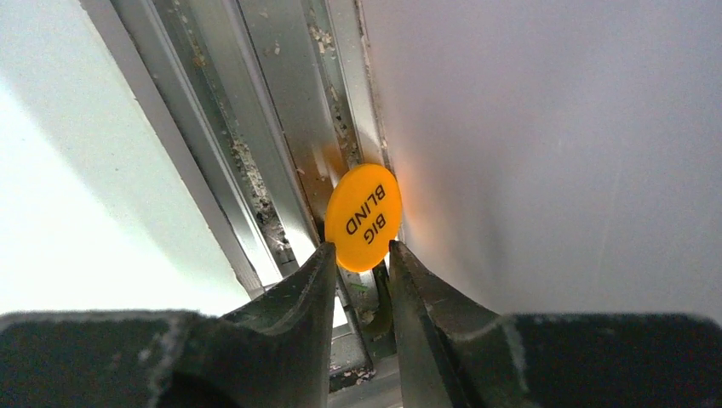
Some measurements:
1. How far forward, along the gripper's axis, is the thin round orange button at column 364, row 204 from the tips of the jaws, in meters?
0.02 m
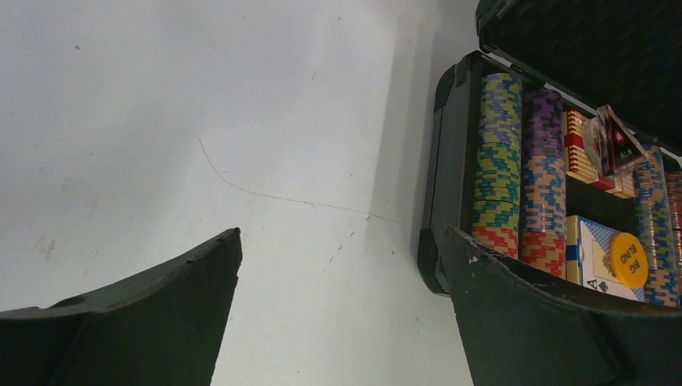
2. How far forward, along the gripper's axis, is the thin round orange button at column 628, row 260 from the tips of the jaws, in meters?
0.07 m
